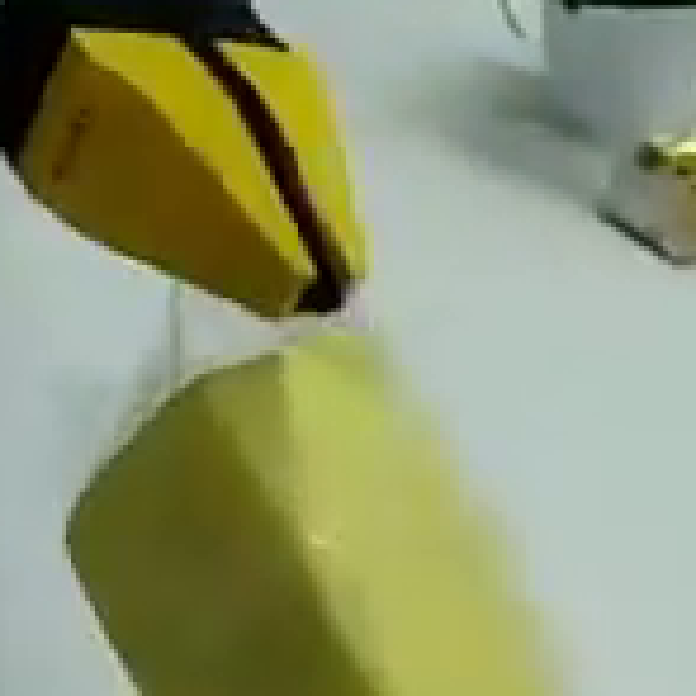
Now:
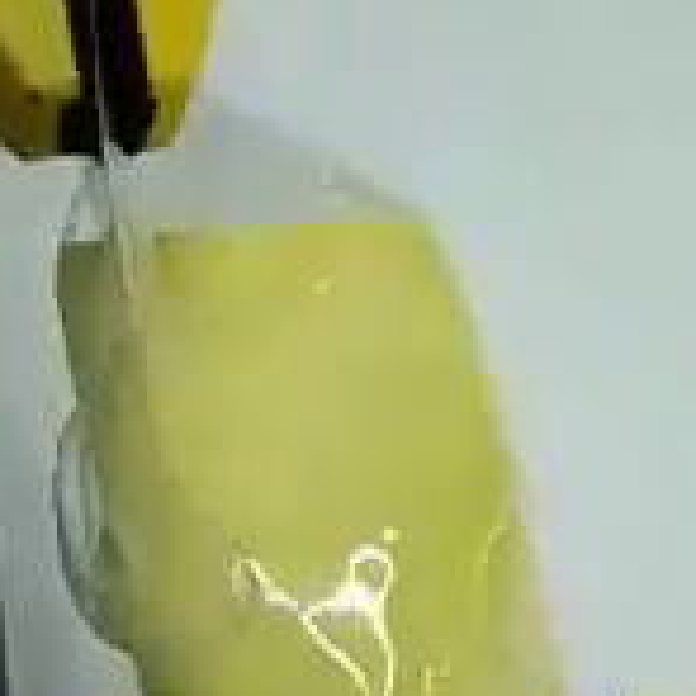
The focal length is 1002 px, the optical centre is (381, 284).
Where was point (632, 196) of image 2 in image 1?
hidden
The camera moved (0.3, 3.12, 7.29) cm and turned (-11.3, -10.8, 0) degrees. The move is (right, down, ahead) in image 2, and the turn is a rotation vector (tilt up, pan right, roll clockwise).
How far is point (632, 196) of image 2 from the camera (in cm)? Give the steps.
Same point in image 1: hidden, so can't triangulate
Depth by eye ≈ 42.1 cm
